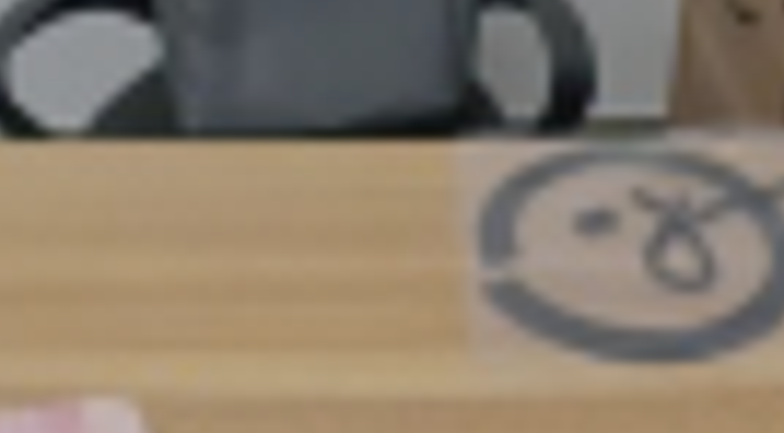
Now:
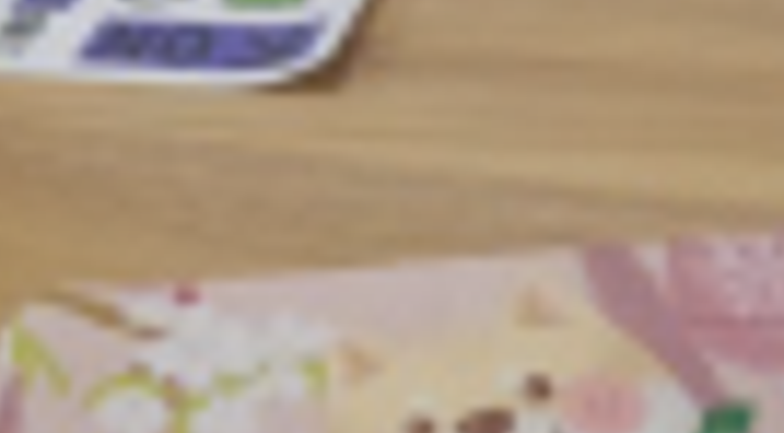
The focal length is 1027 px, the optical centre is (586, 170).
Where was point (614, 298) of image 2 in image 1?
out of view
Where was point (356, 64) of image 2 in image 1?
out of view
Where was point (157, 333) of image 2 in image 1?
out of view
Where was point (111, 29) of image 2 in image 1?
out of view
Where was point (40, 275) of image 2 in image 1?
out of view
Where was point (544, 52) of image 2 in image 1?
out of view
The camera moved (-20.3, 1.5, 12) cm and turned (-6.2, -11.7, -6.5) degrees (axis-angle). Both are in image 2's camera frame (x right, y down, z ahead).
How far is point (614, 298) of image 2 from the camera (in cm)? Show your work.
Same point in image 1: out of view, so can't triangulate
Estimated depth ≈ 26.7 cm
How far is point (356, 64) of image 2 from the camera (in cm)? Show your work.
Same point in image 1: out of view, so can't triangulate
Estimated depth ≈ 34.5 cm
